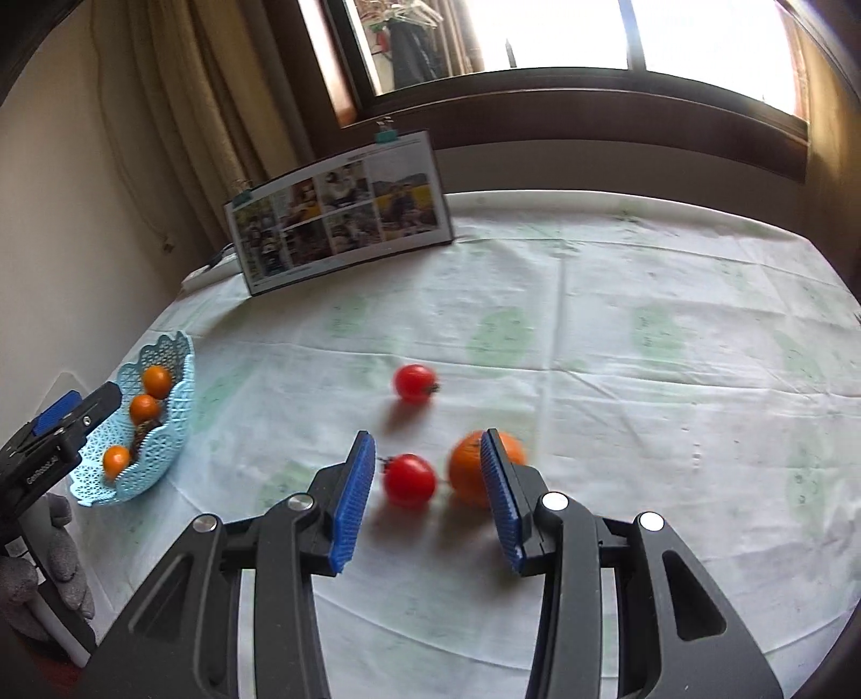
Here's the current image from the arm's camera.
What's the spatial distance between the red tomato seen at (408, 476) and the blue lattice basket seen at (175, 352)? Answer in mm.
312 mm
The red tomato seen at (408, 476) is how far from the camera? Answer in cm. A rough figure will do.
16 cm
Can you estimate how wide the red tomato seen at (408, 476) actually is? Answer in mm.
27 mm
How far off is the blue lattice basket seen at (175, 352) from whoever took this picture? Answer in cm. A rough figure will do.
29 cm
